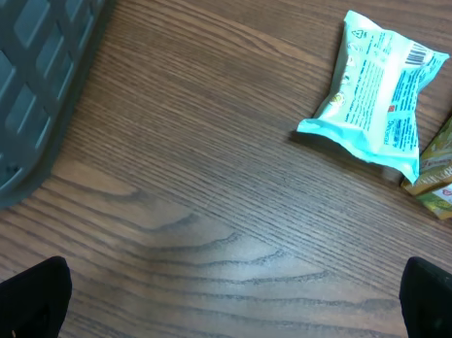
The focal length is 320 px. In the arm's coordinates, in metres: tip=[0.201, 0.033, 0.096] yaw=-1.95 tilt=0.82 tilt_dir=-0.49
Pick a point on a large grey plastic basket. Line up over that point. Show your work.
Large grey plastic basket: at (10, 38)
Going straight down, the gripper lands at: (208, 278)
Gap right in the image: about -0.086 m
Gap up in the image: about 0.086 m
Image right, in the arm's axes = (cos(yaw), sin(yaw)) = (cos(-1.95), sin(-1.95)) = (-0.370, -0.929)
Image up, in the arm's axes = (-sin(yaw), cos(yaw)) = (0.929, -0.370)
Move = gap right * image right + gap up * image up = -0.086 * (-0.370, -0.929) + 0.086 * (0.929, -0.370) = (0.112, 0.048) m
Goal = tip + move = (0.201, 0.033) + (0.112, 0.048) = (0.313, 0.081) m
Distance to move = sqrt(0.112^2 + 0.048^2) = 0.122 m
Lined up already (within 0.02 m)? 0.122 >= 0.02, so no
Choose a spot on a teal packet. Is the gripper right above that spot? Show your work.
Teal packet: at (388, 66)
Going straight down, the gripper lands at: (208, 278)
Gap right in the image: about 0.127 m
Gap up in the image: about 0.150 m
Image right, in the arm's axes = (cos(yaw), sin(yaw)) = (cos(-1.95), sin(-1.95)) = (-0.370, -0.929)
Image up, in the arm's axes = (-sin(yaw), cos(yaw)) = (0.929, -0.370)
Move = gap right * image right + gap up * image up = 0.127 * (-0.370, -0.929) + 0.150 * (0.929, -0.370) = (0.092, -0.173) m
Goal = tip + move = (0.201, 0.033) + (0.092, -0.173) = (0.293, -0.140) m
Distance to move = sqrt(0.092^2 + (-0.173)^2) = 0.196 m
Lined up (within 0.02 m)? 0.196 >= 0.02, so no
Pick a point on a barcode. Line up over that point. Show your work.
Barcode: at (418, 51)
Going straight down, the gripper lands at: (208, 278)
Gap right in the image: about 0.153 m
Gap up in the image: about 0.164 m
Image right, in the arm's axes = (cos(yaw), sin(yaw)) = (cos(-1.95), sin(-1.95)) = (-0.370, -0.929)
Image up, in the arm's axes = (-sin(yaw), cos(yaw)) = (0.929, -0.370)
Move = gap right * image right + gap up * image up = 0.153 * (-0.370, -0.929) + 0.164 * (0.929, -0.370) = (0.096, -0.203) m
Goal = tip + move = (0.201, 0.033) + (0.096, -0.203) = (0.297, -0.170) m
Distance to move = sqrt(0.096^2 + (-0.203)^2) = 0.225 m
Lined up already (within 0.02 m)? 0.225 >= 0.02, so no
